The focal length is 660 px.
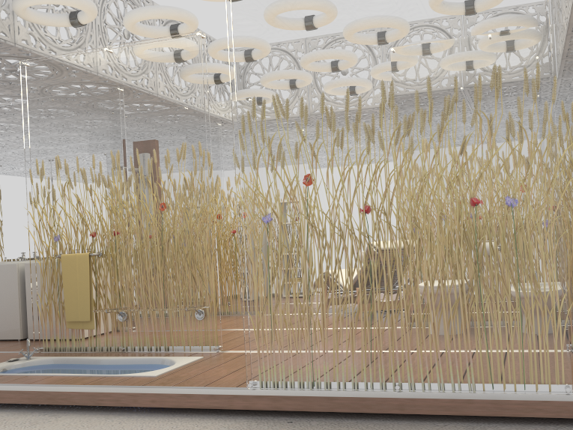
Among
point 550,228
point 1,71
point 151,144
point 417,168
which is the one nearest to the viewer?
point 550,228

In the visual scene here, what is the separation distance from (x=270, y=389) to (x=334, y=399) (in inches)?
15.1

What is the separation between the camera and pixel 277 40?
3.88 metres

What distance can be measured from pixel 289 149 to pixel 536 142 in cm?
135

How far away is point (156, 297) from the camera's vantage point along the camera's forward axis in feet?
18.2

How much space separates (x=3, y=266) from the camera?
6.97 metres

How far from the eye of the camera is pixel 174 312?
550 centimetres

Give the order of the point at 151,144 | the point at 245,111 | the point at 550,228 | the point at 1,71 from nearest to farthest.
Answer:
the point at 550,228
the point at 245,111
the point at 151,144
the point at 1,71

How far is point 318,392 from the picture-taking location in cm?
377

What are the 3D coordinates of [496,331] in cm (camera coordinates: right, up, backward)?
(110, -61, -342)

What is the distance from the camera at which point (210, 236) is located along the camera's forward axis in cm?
540

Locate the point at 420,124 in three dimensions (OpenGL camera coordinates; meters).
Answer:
(0.73, 0.49, -3.58)

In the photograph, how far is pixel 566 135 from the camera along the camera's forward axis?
4475 millimetres

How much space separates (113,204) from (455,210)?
3.24 m

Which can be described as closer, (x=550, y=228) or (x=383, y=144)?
(x=550, y=228)

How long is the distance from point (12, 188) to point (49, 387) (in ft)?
12.6

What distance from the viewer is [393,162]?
363 cm

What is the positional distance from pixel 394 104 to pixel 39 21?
4.05 m

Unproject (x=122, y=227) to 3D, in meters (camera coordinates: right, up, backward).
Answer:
(-1.38, -0.11, -5.68)

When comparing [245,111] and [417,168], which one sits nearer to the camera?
[417,168]

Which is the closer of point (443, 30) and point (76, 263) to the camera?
point (443, 30)

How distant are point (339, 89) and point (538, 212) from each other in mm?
1272

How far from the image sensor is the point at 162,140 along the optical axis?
219 inches
